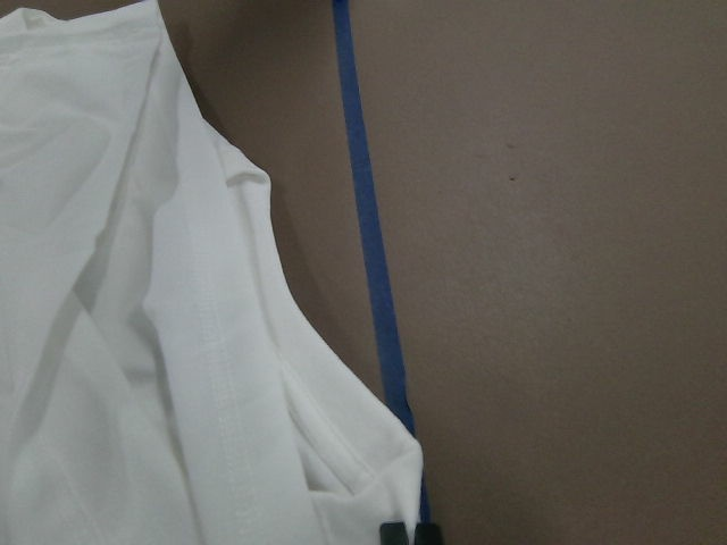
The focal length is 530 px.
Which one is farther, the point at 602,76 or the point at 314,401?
the point at 602,76

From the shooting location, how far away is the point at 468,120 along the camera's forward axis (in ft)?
0.92

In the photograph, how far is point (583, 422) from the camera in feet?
0.66

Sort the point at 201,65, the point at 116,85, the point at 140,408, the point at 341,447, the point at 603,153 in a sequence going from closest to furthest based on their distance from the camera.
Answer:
the point at 341,447 < the point at 140,408 < the point at 603,153 < the point at 116,85 < the point at 201,65

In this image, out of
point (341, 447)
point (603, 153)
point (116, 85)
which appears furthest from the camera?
point (116, 85)

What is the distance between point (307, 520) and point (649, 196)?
8.20 inches

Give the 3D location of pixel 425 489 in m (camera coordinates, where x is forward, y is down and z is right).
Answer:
(0.192, 0.080, 0.022)

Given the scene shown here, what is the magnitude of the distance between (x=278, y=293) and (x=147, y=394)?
67 millimetres

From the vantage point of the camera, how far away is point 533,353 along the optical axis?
0.21 meters

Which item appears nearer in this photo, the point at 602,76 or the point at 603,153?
the point at 603,153

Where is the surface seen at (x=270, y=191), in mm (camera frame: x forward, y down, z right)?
(264, -40, -47)

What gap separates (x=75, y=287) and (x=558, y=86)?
264mm

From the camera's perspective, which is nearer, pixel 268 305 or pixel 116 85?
pixel 268 305

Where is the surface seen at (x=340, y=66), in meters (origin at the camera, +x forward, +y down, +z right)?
(0.306, -0.119, -0.014)

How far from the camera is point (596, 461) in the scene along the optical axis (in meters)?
0.19

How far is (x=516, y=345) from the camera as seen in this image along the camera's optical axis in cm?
21.7

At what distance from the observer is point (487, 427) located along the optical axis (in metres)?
0.20

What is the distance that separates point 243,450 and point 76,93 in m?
0.22

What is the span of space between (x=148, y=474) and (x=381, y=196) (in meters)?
0.16

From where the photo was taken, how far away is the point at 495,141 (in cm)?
27.1

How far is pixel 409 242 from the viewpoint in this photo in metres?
0.24

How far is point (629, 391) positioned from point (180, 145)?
23.1 centimetres

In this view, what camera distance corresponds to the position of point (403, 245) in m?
0.24
